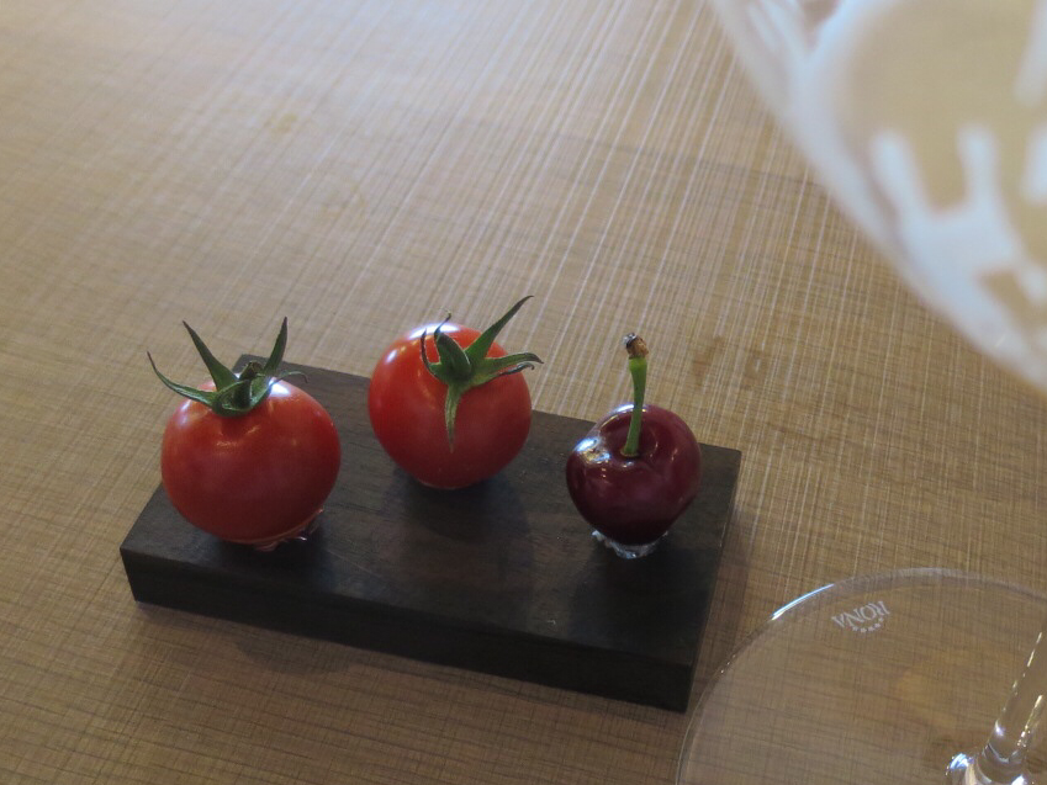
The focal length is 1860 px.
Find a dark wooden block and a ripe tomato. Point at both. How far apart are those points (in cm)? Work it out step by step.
Dark wooden block: at (464, 571), depth ≈ 30.4 cm
Ripe tomato: at (248, 450), depth ≈ 29.0 cm
Gap across the image ≈ 3.8 cm
Depth gap = 30.4 − 29.0 = 1.4 cm
Total distance = √(gap across the image² + depth gap²) = √(3.8² + 1.4²) = 4.0 cm
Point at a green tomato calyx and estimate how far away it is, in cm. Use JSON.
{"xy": [471, 361], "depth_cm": 30.5}
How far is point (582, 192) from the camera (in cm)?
39.0
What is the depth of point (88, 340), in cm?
34.7
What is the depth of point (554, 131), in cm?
40.5
